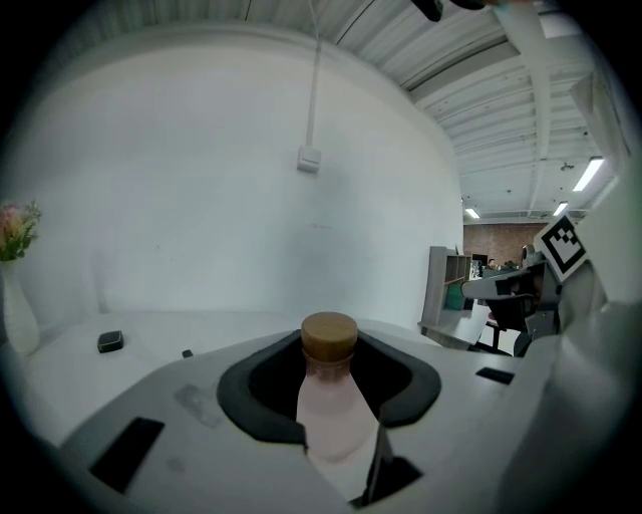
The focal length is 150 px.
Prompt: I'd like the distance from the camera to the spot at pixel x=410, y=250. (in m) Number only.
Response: 0.872

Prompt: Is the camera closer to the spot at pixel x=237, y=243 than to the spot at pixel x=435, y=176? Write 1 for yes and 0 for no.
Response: 1

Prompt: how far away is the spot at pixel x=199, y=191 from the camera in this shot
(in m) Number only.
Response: 0.380

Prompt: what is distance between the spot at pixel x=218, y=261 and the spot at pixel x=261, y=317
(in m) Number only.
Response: 0.236

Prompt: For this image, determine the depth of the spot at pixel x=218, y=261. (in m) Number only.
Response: 0.427

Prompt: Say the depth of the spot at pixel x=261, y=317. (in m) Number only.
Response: 0.480

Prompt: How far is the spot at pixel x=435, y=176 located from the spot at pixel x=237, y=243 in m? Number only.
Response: 1.509

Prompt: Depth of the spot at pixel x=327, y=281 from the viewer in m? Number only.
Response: 0.613

